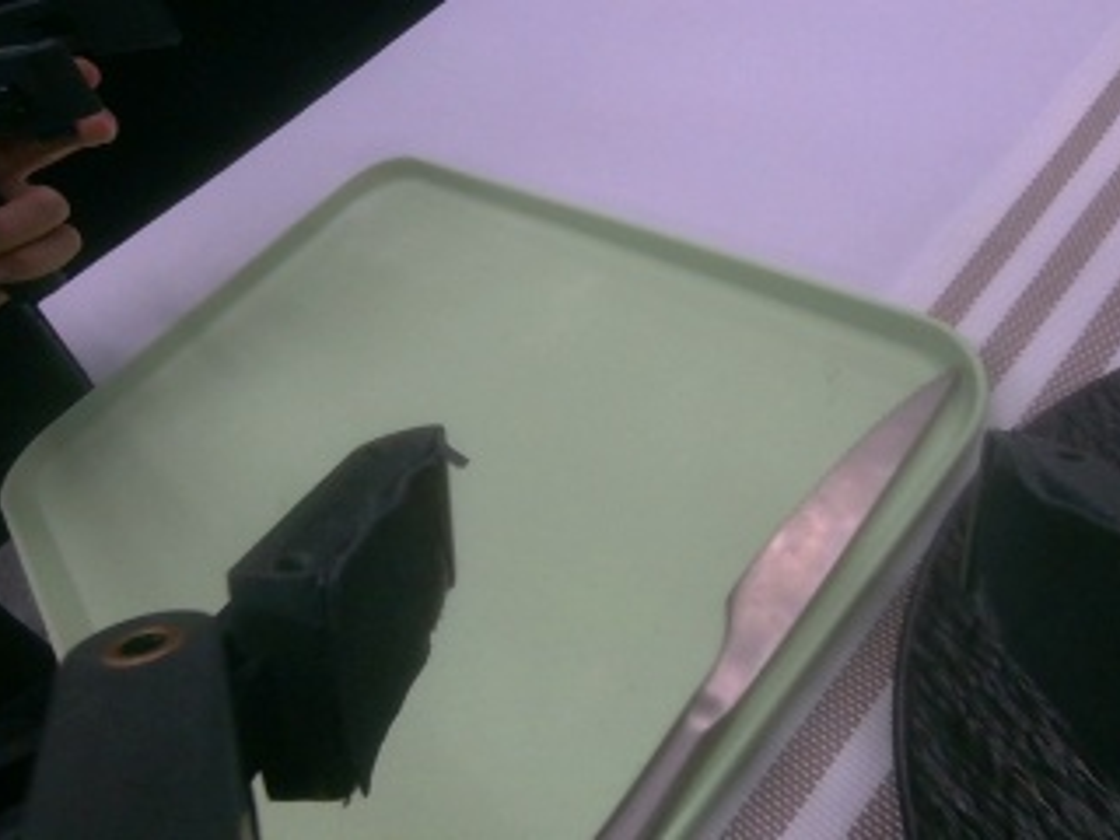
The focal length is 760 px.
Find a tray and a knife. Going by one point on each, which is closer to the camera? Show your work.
Tray: at (652, 379), depth: about 27.5 cm
Knife: at (785, 572), depth: about 20.8 cm
Compare the depths: 20.8 < 27.5
Closer to the camera: knife
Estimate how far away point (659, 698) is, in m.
0.204
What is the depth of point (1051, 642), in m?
0.083
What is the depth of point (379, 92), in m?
0.529
